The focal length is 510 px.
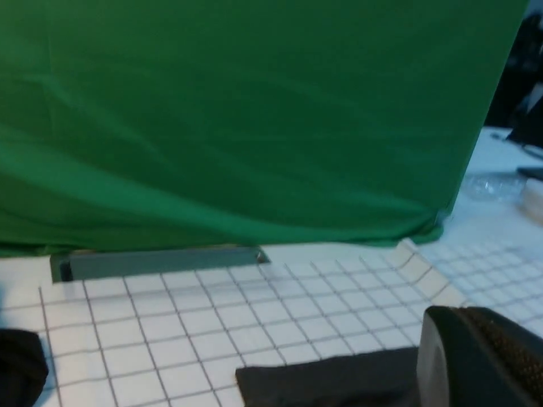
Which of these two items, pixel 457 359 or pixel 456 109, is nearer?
pixel 457 359

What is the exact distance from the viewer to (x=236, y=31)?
1.946ft

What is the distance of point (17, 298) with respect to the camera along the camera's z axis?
552 mm

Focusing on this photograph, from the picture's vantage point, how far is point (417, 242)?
0.880 meters

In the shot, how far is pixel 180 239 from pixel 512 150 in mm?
1250

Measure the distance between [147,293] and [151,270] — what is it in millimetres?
45

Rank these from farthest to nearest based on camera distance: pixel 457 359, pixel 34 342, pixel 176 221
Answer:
pixel 176 221
pixel 34 342
pixel 457 359

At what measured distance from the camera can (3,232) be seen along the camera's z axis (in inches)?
23.46

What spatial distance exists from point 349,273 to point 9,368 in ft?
1.532

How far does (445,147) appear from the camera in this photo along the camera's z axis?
827 millimetres

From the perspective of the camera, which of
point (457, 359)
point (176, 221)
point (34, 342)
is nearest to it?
point (457, 359)

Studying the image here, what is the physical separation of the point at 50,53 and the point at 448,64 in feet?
1.752

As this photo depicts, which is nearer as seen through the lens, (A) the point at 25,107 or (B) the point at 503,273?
(A) the point at 25,107

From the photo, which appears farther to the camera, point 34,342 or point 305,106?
point 305,106

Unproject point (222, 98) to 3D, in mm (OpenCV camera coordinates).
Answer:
(-61, -130, 629)

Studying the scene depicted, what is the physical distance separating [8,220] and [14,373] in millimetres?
210

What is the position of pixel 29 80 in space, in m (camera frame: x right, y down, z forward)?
(-0.251, -0.128, 0.533)

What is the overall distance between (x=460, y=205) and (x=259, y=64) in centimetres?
64.6

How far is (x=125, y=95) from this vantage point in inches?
22.85

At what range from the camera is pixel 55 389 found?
46.6 cm

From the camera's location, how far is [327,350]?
1.967 feet

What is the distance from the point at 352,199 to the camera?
0.799 meters

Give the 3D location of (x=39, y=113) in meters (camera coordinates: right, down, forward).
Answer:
(-0.250, -0.097, 0.554)
